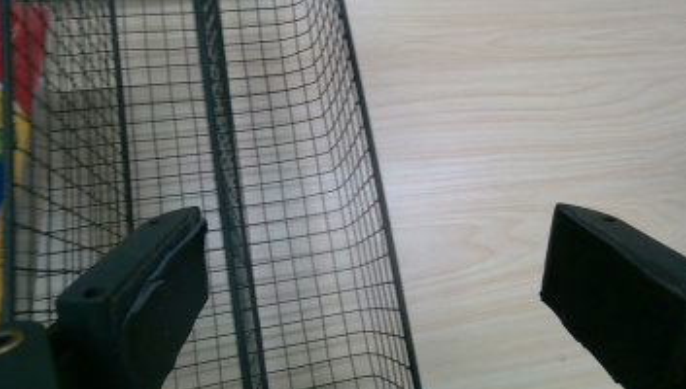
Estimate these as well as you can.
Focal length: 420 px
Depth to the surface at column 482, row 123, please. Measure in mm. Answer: I'd estimate 357 millimetres.
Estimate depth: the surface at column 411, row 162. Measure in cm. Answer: I'd say 33.5 centimetres.
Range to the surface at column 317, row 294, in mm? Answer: Its depth is about 298 millimetres.
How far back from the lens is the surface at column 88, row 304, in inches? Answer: Close to 2.3 inches.
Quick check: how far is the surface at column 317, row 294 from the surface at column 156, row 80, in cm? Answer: Around 19.7 centimetres, point to point.
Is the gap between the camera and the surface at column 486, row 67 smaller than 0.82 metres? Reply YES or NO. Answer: YES.
